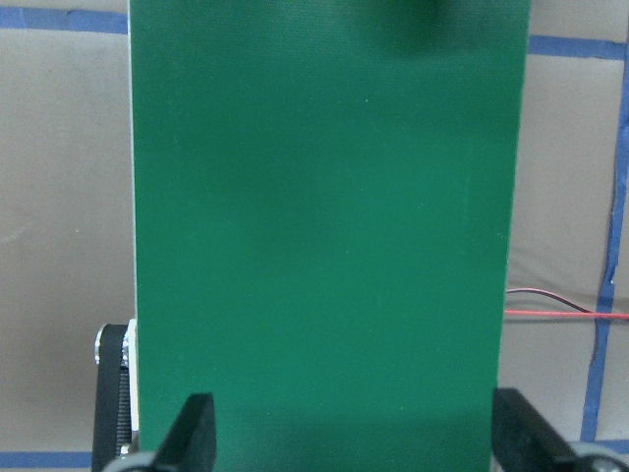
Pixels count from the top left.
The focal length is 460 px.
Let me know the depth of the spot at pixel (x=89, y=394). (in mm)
The depth is 257 mm.

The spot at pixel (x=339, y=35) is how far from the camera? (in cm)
Roughly 17.0 cm.

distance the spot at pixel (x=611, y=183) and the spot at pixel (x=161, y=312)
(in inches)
Close to 9.9 in.

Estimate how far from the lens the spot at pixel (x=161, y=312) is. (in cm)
About 17.9 cm.

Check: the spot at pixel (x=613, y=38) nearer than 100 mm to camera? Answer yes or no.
no

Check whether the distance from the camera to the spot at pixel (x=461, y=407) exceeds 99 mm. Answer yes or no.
yes

